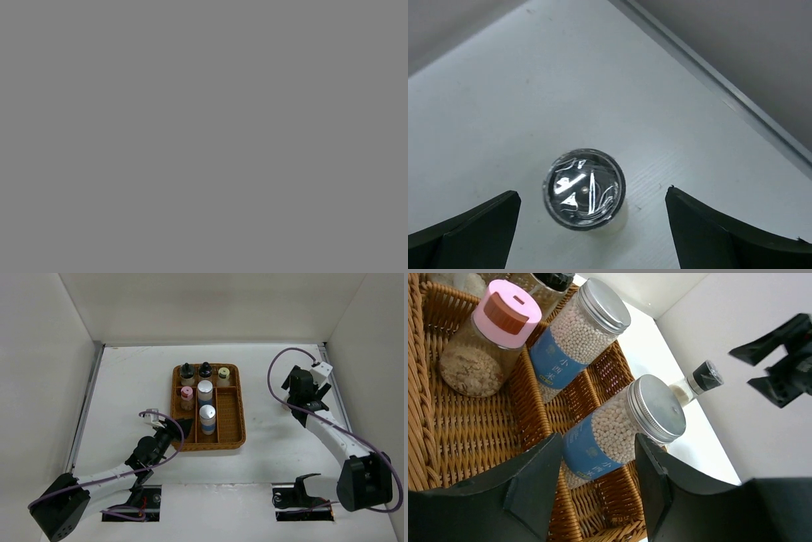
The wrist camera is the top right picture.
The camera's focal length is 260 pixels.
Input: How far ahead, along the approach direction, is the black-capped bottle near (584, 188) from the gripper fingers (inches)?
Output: 1.1 in
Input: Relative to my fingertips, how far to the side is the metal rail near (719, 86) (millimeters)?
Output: 173 mm right
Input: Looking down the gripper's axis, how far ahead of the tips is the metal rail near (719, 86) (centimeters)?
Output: 23.0 cm
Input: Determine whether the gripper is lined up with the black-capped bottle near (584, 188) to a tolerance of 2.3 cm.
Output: no
